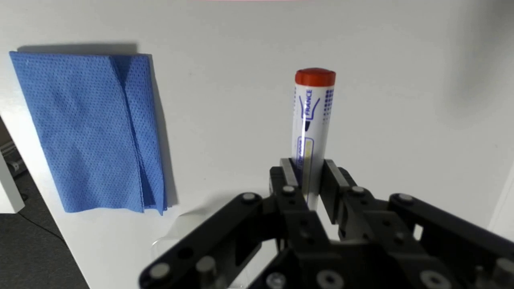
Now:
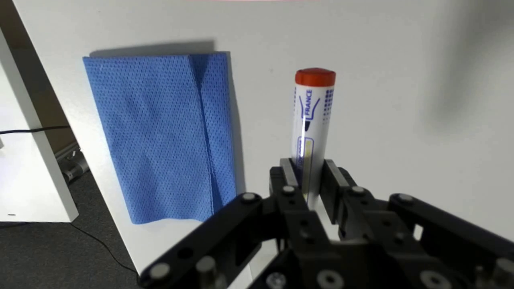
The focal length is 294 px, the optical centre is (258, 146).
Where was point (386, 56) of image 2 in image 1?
[290, 65]
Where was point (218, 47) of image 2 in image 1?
[141, 49]
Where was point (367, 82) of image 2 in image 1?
[275, 87]
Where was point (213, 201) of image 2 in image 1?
[142, 192]
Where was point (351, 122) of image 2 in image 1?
[264, 122]
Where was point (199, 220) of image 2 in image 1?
[131, 210]
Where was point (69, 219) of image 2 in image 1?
[13, 210]
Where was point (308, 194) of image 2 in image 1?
on the gripper
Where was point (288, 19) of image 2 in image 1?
[203, 28]
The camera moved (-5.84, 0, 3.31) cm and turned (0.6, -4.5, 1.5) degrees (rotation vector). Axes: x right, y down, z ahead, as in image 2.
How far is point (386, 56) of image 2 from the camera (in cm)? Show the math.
Match in image 1: (290, 65)
Lens distortion: small
With the camera's turn undone = (290, 65) rotated by (-0.6, 4.5, -1.5) degrees = (311, 66)
Disparity in x = 311 − 386 = -75 px
Pixels from centre = 311 − 258 = 53 px
Depth = (focal length × move right − pixels from centre × move ahead) ÷ disparity = (294 × (-5.84) − 53 × 3.31) ÷ (-75) = (-1716.96 − 175.43) ÷ (-75) = -1892.39 ÷ (-75) = 25.2 cm
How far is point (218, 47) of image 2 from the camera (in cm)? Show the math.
Match in image 1: (141, 49)
Lens distortion: small
With the camera's turn undone = (141, 49) rotated by (-0.6, 4.5, -1.5) degrees = (165, 58)
Disparity in x = 165 − 218 = -53 px
Pixels from centre = 165 − 258 = -93 px
Depth = (focal length × move right − pixels from centre × move ahead) ÷ disparity = (294 × (-5.84) − (-93) × 3.31) ÷ (-53) = (-1716.96 − (-307.83)) ÷ (-53) = -1409.13 ÷ (-53) = 26.6 cm
